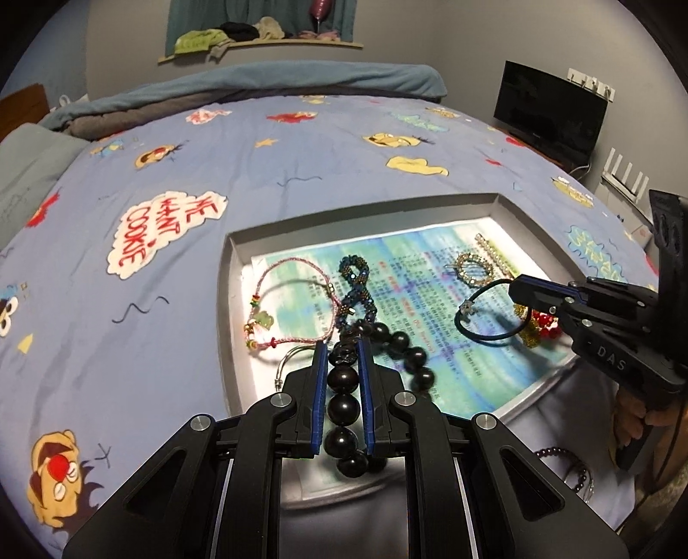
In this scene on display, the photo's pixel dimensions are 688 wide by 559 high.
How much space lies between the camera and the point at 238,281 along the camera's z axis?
0.630 feet

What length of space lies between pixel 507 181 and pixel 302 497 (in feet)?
1.707

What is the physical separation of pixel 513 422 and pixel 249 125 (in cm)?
68.2

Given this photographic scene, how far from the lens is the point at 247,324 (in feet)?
0.557

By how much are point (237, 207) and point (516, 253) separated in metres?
0.311

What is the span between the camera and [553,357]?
0.513 feet

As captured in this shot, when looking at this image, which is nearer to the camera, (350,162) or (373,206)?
(373,206)

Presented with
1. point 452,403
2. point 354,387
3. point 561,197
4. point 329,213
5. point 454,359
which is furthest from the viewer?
point 561,197

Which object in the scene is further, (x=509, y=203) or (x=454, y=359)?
(x=509, y=203)

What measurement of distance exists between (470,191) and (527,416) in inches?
12.01

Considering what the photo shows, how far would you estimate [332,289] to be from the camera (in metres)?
0.194

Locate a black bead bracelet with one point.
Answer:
(344, 379)

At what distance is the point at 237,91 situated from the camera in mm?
741

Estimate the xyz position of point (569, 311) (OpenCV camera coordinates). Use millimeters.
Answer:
(140, 17, 119)

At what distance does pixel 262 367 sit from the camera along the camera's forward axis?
154mm

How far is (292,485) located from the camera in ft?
0.339

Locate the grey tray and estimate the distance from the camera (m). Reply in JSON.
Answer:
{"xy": [508, 202], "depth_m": 0.251}

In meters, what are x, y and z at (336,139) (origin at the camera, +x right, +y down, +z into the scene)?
(-0.014, -0.265, 0.436)

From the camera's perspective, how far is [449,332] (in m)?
0.178
